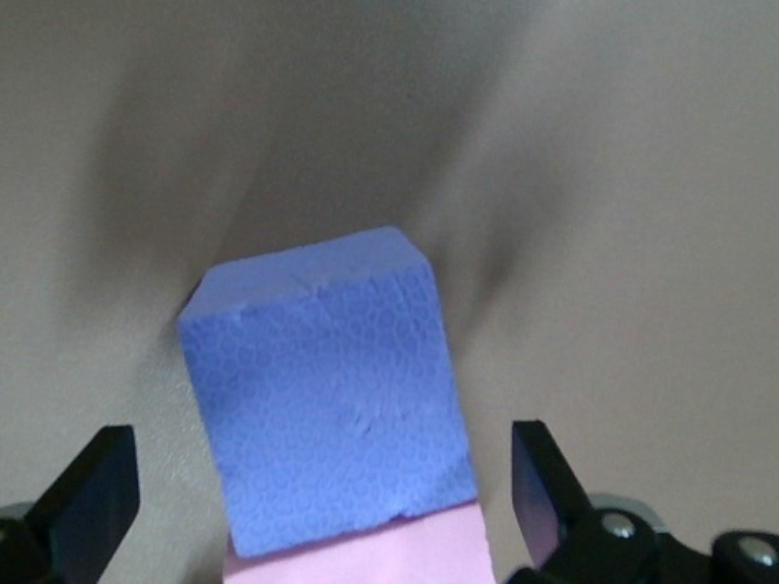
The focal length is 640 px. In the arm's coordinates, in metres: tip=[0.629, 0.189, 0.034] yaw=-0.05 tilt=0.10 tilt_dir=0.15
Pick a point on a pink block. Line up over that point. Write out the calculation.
Pink block: pixel (364, 565)
Spot straight below the gripper: (326, 433)
Error right in the image ~ 0.007 m
Error up in the image ~ -0.023 m
Image right, in the arm's axes = (cos(yaw), sin(yaw)) = (cos(-0.05), sin(-0.05)) = (0.999, -0.050)
Image up, in the arm's axes = (-sin(yaw), cos(yaw)) = (0.050, 0.999)
Move = error right * image right + error up * image up = 0.007 * (0.999, -0.050) + (-0.023) * (0.050, 0.999) = (0.006, -0.023) m
New position = tip + move = (0.629, 0.189) + (0.006, -0.023) = (0.635, 0.166) m
Length of the move = sqrt(0.006**2 + (-0.023)**2) = 0.024 m
Lined up already (within 0.02 m)? 0.024 >= 0.02, so no
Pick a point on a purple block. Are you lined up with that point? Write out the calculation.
Purple block: pixel (323, 390)
Spot straight below the gripper: (326, 433)
Error right in the image ~ -0.001 m
Error up in the image ~ 0.020 m
Image right, in the arm's axes = (cos(yaw), sin(yaw)) = (cos(-0.05), sin(-0.05)) = (0.999, -0.050)
Image up, in the arm's axes = (-sin(yaw), cos(yaw)) = (0.050, 0.999)
Move = error right * image right + error up * image up = -0.001 * (0.999, -0.050) + 0.020 * (0.050, 0.999) = (0.000, 0.020) m
New position = tip + move = (0.629, 0.189) + (0.000, 0.020) = (0.629, 0.209) m
Length of the move = sqrt(0.000**2 + 0.020**2) = 0.02000 m
Lined up (within 0.02 m)? 0.02000 >= 0.02, so no
